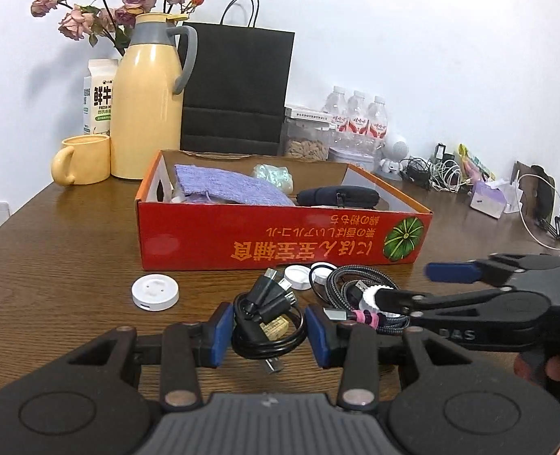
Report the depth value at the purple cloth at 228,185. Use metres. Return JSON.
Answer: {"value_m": 0.338}
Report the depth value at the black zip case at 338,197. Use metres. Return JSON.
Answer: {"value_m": 0.374}
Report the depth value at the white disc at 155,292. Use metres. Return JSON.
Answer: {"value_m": 0.234}
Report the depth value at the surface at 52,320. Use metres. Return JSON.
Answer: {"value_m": 0.185}
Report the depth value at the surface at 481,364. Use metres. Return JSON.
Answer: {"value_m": 0.064}
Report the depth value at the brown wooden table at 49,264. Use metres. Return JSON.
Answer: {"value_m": 0.246}
